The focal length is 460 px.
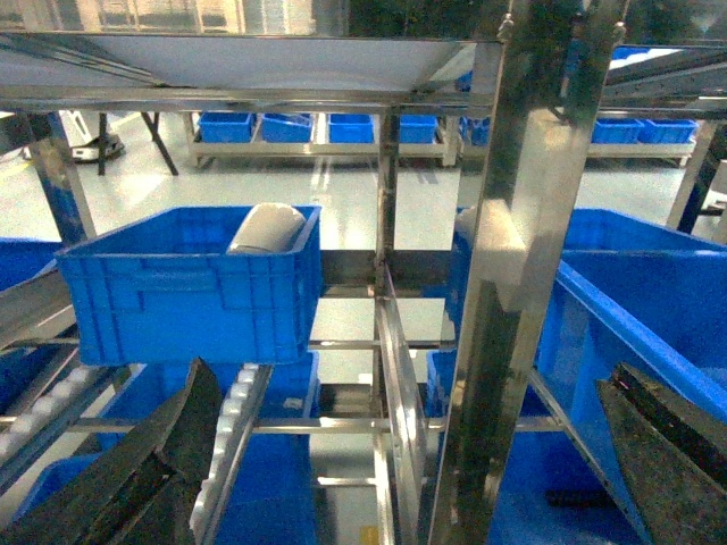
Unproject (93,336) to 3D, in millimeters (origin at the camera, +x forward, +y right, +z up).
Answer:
(626, -386, -77)

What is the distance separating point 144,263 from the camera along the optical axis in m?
0.593

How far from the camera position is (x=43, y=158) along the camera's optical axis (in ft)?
2.943

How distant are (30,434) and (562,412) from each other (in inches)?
24.56

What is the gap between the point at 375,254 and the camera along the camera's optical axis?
41.68 inches

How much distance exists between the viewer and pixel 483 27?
15.3 centimetres

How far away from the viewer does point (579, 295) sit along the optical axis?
1.559 feet

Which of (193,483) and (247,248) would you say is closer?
(193,483)

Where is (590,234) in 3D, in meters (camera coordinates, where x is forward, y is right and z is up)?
(1.052, 0.498, 0.109)

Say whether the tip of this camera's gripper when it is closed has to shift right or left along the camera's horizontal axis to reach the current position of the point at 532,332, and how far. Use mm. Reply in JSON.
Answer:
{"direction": "right", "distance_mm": 66}

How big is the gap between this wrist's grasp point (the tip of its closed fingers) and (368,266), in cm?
96.5

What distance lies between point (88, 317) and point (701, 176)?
3.829 feet

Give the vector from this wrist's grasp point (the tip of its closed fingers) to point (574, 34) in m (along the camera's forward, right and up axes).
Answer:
(0.053, 0.059, 0.106)

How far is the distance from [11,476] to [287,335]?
0.340 meters

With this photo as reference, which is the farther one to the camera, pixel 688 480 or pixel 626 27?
pixel 626 27

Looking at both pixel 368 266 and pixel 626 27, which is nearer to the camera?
pixel 626 27

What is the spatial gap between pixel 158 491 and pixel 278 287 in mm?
549

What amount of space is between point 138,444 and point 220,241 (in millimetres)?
995

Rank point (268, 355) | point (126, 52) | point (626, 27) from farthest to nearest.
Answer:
1. point (268, 355)
2. point (126, 52)
3. point (626, 27)

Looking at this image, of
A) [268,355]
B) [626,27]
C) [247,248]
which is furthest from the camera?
[247,248]

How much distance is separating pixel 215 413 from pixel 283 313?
1.781ft

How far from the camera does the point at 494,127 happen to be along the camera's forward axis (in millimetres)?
168

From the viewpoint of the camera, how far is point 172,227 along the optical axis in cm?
96.9

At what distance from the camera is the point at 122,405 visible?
0.999 meters

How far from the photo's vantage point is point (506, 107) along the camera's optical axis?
16.4cm

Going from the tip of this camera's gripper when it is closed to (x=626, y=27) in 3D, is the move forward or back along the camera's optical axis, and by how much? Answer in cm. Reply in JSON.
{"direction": "forward", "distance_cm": 5.5}

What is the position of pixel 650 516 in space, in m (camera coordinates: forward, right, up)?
(0.084, 0.051, -0.044)
